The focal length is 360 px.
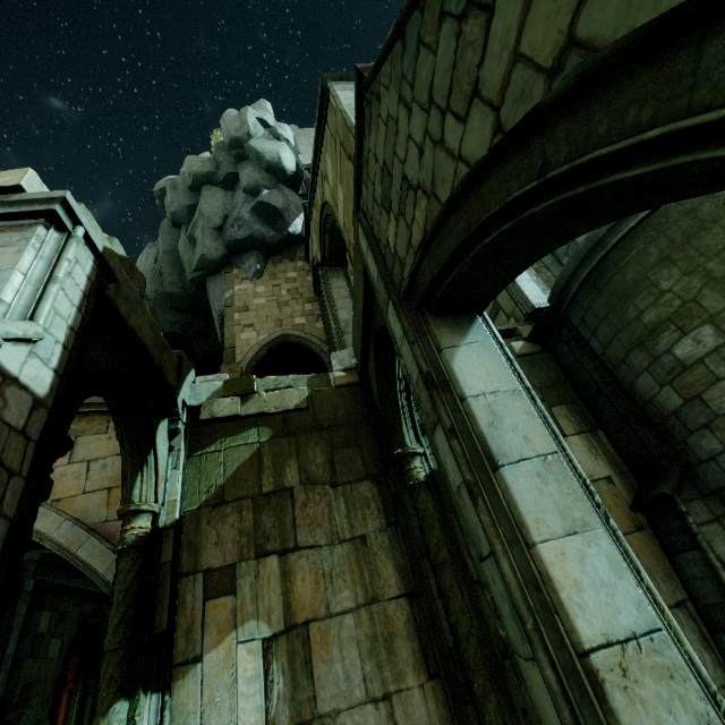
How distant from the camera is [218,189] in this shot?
19.4 metres

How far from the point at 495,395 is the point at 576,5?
2188mm

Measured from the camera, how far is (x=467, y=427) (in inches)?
108

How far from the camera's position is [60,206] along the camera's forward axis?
141 inches

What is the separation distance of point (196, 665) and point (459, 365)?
4.97m

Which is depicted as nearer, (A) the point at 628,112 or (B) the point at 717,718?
(A) the point at 628,112

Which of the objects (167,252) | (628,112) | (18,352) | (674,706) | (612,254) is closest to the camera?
(628,112)

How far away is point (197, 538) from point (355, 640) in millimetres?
2653

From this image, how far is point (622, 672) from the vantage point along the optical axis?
1815mm

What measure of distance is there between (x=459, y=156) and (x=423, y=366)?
161cm

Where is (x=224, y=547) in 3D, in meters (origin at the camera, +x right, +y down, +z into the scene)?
(-2.03, 2.73, 5.34)

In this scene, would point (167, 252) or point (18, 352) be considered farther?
point (167, 252)

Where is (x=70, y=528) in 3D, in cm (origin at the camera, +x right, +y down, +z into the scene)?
(-495, 281, 615)

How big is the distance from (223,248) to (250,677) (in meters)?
17.2

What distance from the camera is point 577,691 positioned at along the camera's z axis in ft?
6.10

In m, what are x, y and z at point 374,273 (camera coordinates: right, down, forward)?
(0.14, -1.08, 4.40)

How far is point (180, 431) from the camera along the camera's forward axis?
6.24 metres

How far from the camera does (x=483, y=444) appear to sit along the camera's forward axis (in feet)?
8.54

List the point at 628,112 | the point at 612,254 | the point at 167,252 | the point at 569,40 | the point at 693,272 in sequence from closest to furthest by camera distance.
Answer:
the point at 628,112 < the point at 569,40 < the point at 693,272 < the point at 612,254 < the point at 167,252

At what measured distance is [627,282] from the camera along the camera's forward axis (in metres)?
6.19

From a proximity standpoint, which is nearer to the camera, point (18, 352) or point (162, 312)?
point (18, 352)

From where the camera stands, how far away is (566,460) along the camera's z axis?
263 cm

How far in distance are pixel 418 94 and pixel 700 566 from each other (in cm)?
671
